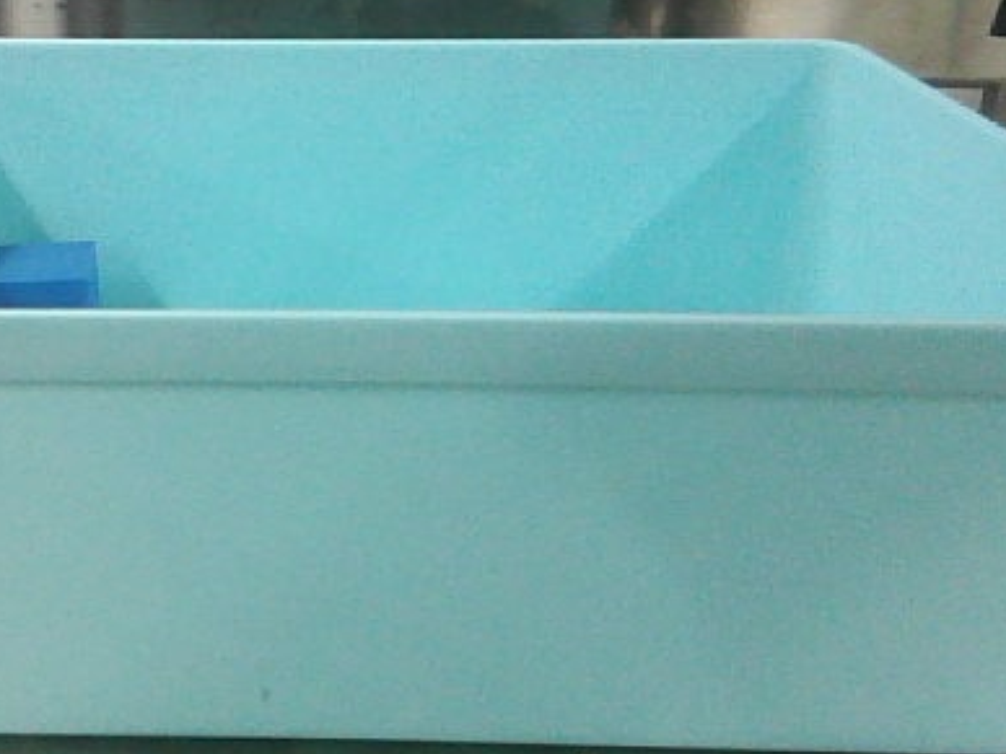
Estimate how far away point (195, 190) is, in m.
0.453
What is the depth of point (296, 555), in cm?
24.5
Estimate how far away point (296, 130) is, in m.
0.446
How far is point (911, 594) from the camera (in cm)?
24.2
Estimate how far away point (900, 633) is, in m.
0.247
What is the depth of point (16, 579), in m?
0.249
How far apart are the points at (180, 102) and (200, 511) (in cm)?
23.4
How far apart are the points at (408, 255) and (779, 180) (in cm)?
13.2
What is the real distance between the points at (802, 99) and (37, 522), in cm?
31.6
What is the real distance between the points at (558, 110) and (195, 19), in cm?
24.7
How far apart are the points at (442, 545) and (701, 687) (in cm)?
6.2
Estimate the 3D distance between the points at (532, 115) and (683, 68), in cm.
5.3
